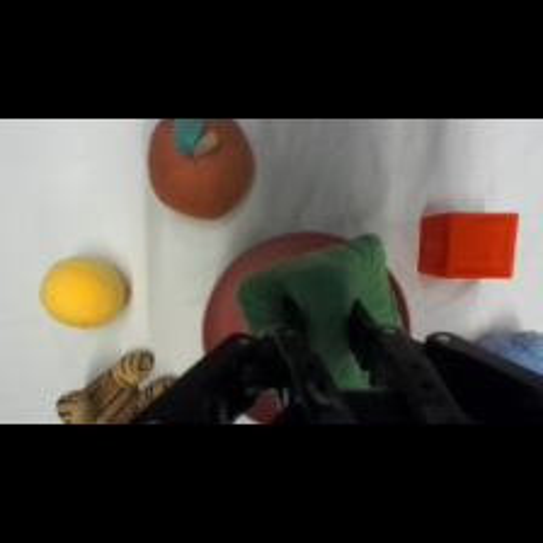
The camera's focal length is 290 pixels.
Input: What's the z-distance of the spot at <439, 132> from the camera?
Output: About 29.0cm.
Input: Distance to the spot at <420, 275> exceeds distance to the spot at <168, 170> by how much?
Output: 6.9cm farther.
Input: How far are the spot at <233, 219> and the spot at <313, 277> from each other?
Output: ~17.4cm
